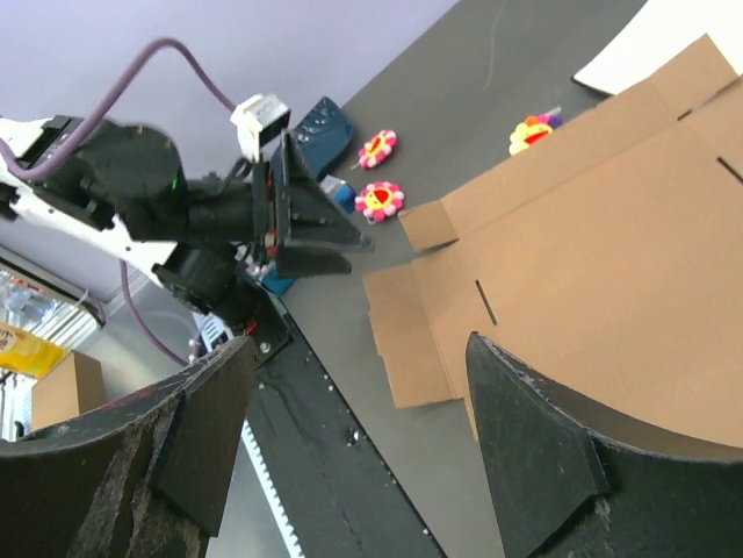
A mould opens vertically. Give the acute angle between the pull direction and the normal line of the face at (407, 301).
around 23°
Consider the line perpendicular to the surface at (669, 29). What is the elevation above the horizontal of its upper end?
around 89°
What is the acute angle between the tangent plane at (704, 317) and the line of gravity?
around 88°
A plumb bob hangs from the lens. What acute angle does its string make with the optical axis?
around 42°
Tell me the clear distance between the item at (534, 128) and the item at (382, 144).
around 174 mm
